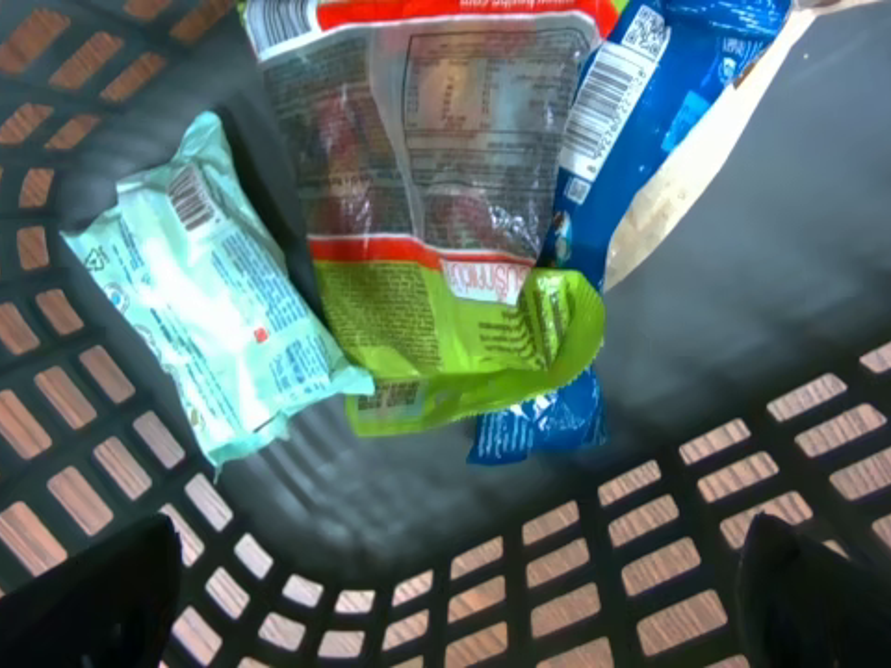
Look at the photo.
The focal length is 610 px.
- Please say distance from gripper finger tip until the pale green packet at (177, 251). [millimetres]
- 182 millimetres.
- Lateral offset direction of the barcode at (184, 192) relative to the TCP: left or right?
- Left.
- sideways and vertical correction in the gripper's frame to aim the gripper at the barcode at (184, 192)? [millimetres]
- Left by 101 millimetres and up by 20 millimetres.
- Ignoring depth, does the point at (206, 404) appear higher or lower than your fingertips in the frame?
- Higher.
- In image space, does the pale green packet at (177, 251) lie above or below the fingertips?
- Above.
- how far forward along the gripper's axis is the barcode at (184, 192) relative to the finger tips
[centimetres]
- 16.0 centimetres.
